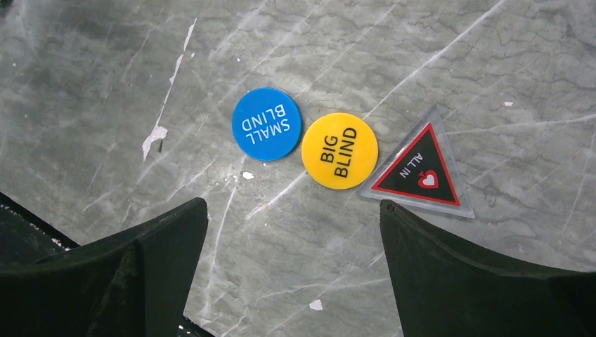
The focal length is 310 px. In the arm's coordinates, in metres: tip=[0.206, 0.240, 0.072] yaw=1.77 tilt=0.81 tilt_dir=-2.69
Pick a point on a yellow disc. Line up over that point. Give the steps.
Yellow disc: at (340, 147)
Where the gripper would land: (319, 186)
Gap right in the image ≈ 0.016 m
Gap up in the image ≈ 0.026 m
Image right, in the arm's axes = (cos(yaw), sin(yaw)) = (cos(1.77), sin(1.77)) = (-0.198, 0.980)
Image up, in the arm's axes = (-sin(yaw), cos(yaw)) = (-0.980, -0.198)
Move = gap right × image right + gap up × image up = 0.016 × (-0.198, 0.980) + 0.026 × (-0.980, -0.198) = (-0.029, 0.011) m
Target = tip + move = (0.206, 0.240) + (-0.029, 0.011) = (0.177, 0.251) m
Length of the move = √((-0.029)² + 0.011²) = 0.031 m
Lined up before moving (within 0.02 m)? 0.031 ≥ 0.02, so no
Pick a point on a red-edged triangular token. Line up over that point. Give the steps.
Red-edged triangular token: at (417, 180)
Where the gripper would land: (319, 186)
Gap right in the image ≈ 0.062 m
Gap up in the image ≈ 0.006 m
Image right, in the arm's axes = (cos(yaw), sin(yaw)) = (cos(1.77), sin(1.77)) = (-0.198, 0.980)
Image up, in the arm's axes = (-sin(yaw), cos(yaw)) = (-0.980, -0.198)
Move = gap right × image right + gap up × image up = 0.062 × (-0.198, 0.980) + 0.006 × (-0.980, -0.198) = (-0.018, 0.060) m
Target = tip + move = (0.206, 0.240) + (-0.018, 0.060) = (0.188, 0.300) m
Length of the move = √((-0.018)² + 0.060²) = 0.063 m
Lined up before moving (within 0.02 m)? 0.063 ≥ 0.02, so no
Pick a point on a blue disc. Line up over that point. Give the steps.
Blue disc: at (266, 119)
Where the gripper would land: (319, 186)
Gap right in the image ≈ -0.036 m
Gap up in the image ≈ 0.045 m
Image right, in the arm's axes = (cos(yaw), sin(yaw)) = (cos(1.77), sin(1.77)) = (-0.198, 0.980)
Image up, in the arm's axes = (-sin(yaw), cos(yaw)) = (-0.980, -0.198)
Move = gap right × image right + gap up × image up = -0.036 × (-0.198, 0.980) + 0.045 × (-0.980, -0.198) = (-0.037, -0.044) m
Target = tip + move = (0.206, 0.240) + (-0.037, -0.044) = (0.169, 0.196) m
Length of the move = √((-0.037)² + (-0.044)²) = 0.057 m
Lined up before moving (within 0.02 m)? 0.057 ≥ 0.02, so no
